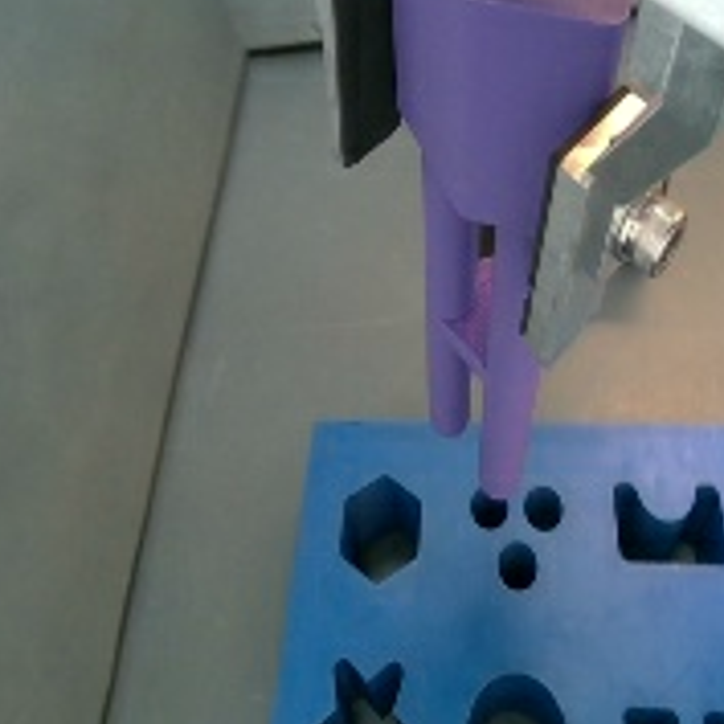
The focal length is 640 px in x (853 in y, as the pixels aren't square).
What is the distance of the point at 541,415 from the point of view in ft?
1.281

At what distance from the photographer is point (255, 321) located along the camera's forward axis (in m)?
0.462

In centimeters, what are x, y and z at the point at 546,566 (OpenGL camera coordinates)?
(8.7, -7.2, -29.7)

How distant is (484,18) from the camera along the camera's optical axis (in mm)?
113

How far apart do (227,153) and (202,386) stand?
181 mm

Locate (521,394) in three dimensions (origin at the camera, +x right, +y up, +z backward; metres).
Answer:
(0.049, -0.008, -0.193)

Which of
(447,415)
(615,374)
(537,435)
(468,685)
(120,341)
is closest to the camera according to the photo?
(447,415)

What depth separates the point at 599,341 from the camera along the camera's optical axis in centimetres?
40.9

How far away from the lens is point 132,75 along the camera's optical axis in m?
0.498

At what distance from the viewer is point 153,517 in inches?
15.85

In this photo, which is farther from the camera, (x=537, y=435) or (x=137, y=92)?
(x=137, y=92)

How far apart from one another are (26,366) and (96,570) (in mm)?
96

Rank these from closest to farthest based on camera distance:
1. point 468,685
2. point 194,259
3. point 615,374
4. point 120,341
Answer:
point 468,685 → point 615,374 → point 120,341 → point 194,259

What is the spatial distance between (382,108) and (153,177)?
0.363 meters

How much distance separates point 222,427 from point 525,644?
0.225 meters

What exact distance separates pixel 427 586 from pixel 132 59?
0.385 metres

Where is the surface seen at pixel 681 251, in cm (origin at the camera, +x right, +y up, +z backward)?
(22.4, 5.8, -43.1)

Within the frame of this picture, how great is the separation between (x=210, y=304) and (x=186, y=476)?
10.6cm

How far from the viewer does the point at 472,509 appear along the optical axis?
0.322 m

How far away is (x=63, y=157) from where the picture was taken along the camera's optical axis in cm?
43.7

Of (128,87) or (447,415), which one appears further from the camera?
(128,87)

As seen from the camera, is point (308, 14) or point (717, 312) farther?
point (308, 14)

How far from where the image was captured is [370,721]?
0.325 metres
